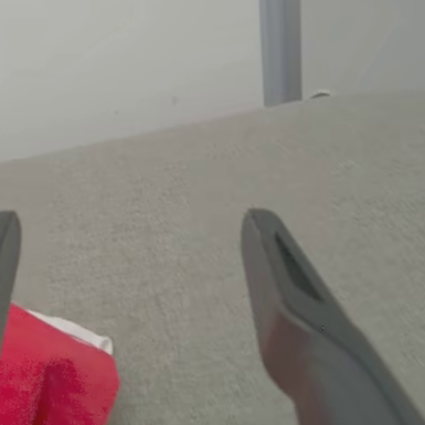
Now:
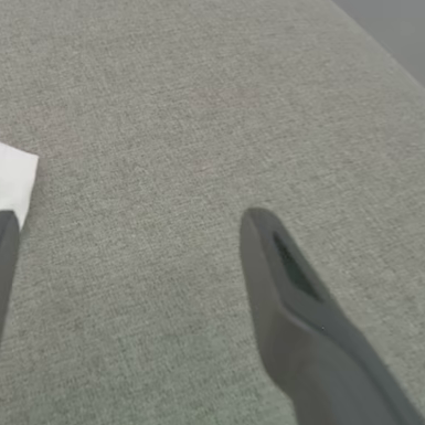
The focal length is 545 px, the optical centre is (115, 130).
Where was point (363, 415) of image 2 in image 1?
on the gripper
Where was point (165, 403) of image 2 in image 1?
out of view
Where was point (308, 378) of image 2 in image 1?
on the gripper
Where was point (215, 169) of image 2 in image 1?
out of view
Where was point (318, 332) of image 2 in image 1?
on the gripper
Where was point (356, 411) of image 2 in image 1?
on the gripper
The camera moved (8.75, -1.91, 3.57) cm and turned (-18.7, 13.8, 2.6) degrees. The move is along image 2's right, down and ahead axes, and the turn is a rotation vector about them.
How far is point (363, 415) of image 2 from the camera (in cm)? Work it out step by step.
In image 1: it moves with the camera, so can't triangulate
Estimated depth ≈ 6.6 cm
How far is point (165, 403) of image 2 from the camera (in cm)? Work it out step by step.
In image 1: out of view, so can't triangulate
Estimated depth ≈ 16.5 cm
